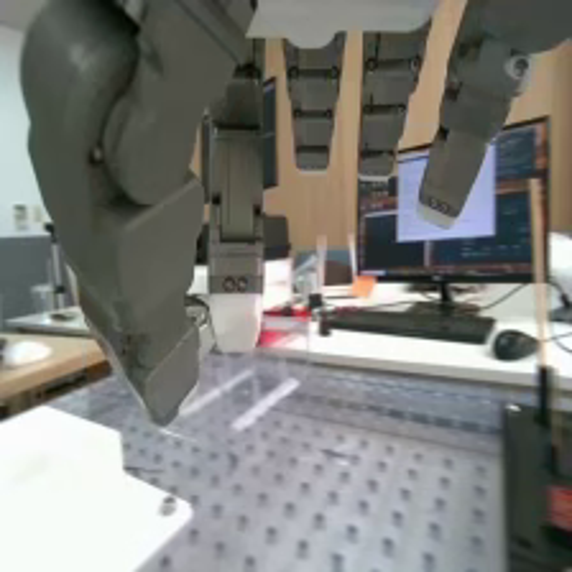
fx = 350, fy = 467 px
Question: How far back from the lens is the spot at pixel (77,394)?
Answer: Approximately 497mm

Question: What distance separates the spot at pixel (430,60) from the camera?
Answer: Approximately 2592mm

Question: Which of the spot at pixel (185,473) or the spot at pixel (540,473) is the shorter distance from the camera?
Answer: The spot at pixel (540,473)

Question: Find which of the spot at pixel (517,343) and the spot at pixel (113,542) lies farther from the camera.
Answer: The spot at pixel (517,343)

